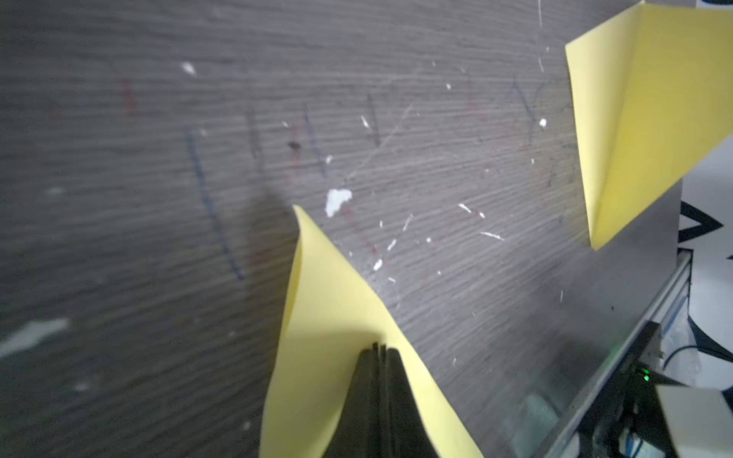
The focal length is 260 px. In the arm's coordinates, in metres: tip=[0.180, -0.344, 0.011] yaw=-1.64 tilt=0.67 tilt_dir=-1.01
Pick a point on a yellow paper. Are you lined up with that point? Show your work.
Yellow paper: at (337, 317)
Spot straight below the gripper: (369, 366)
Error right in the image: about -0.013 m
Error up in the image: about 0.021 m
Image right, in the arm's axes = (cos(yaw), sin(yaw)) = (cos(-1.64), sin(-1.64)) = (-0.069, -0.998)
Image up, in the arm's axes = (-sin(yaw), cos(yaw)) = (0.998, -0.069)
Move = error right * image right + error up * image up = -0.013 * (-0.069, -0.998) + 0.021 * (0.998, -0.069) = (0.022, 0.012) m
Goal = tip + move = (0.180, -0.344) + (0.022, 0.012) = (0.202, -0.332) m
Distance to move = sqrt(0.022^2 + 0.012^2) = 0.025 m
Lined up (within 0.02 m)? 0.025 >= 0.02, so no
